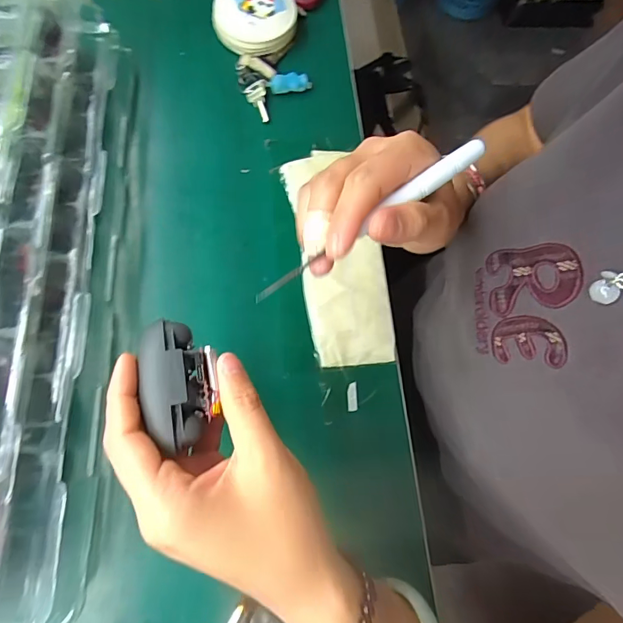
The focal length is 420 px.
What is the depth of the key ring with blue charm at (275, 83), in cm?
41.0
